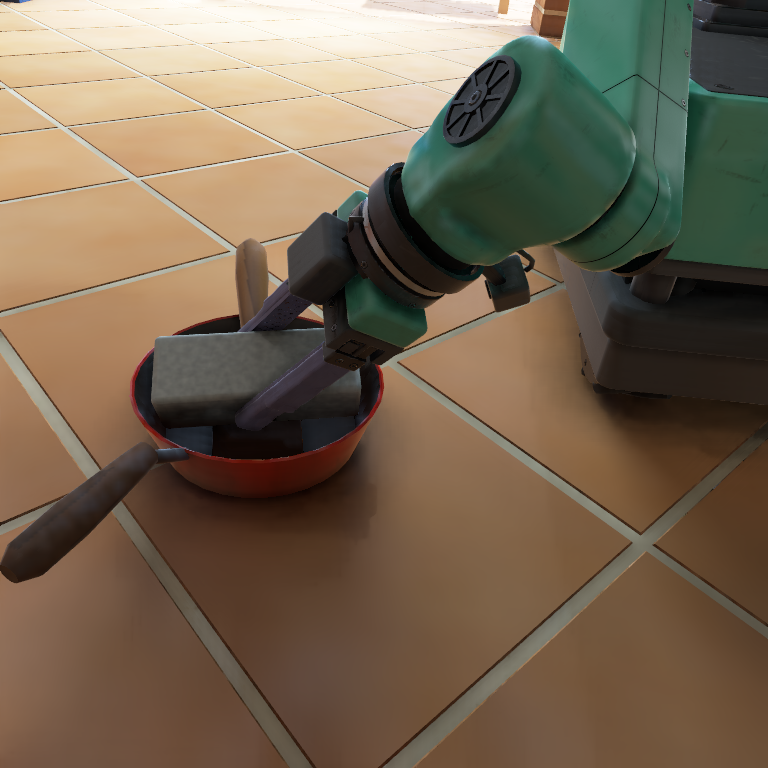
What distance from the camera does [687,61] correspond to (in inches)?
13.66

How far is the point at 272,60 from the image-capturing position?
146.3 centimetres

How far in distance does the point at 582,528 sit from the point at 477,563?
7.9 centimetres

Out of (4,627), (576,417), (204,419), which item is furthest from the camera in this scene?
(576,417)

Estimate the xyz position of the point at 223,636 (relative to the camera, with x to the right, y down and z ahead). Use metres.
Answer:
(-0.084, 0.132, 0.343)

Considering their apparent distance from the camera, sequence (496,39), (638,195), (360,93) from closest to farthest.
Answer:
1. (638,195)
2. (360,93)
3. (496,39)

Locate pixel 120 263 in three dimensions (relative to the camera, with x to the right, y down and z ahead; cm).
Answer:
(-26.4, -12.1, 65.8)

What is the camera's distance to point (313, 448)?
459mm

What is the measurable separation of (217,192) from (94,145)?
24.4cm

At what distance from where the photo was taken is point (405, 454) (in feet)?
1.530

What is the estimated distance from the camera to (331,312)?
0.342m

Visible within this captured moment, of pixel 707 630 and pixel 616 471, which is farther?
pixel 616 471

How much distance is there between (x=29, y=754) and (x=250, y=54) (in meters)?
1.519

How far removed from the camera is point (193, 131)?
1015 mm

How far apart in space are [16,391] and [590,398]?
17.50 inches

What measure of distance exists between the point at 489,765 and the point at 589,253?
242 mm

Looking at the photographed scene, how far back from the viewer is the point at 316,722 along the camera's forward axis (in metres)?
0.312

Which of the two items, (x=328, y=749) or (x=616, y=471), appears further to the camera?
(x=616, y=471)

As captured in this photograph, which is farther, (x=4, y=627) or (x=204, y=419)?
(x=204, y=419)

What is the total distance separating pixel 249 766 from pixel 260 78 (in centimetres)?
130.6

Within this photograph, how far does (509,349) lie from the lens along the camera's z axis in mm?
587

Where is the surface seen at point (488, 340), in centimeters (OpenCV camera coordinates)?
(9.5, -3.9, 59.7)

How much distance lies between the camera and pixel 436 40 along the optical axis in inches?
72.29
